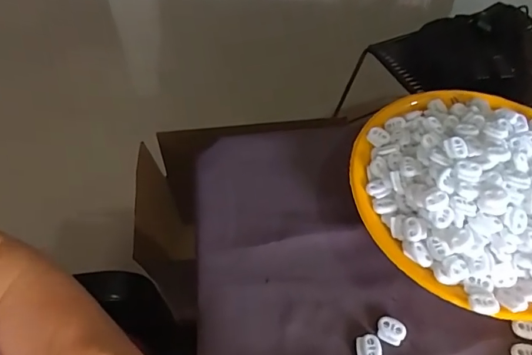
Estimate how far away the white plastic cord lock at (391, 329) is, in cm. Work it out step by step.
Edges: (377, 323), (405, 337)
True size ≈ 2.5 cm
Apparent size = √((405 − 377)² + (337 − 323)²) = 31 px
Focal length ≈ 450 px
Depth = focal length × true size / apparent size = 450 × 2.5 / 31 = 36.3 cm
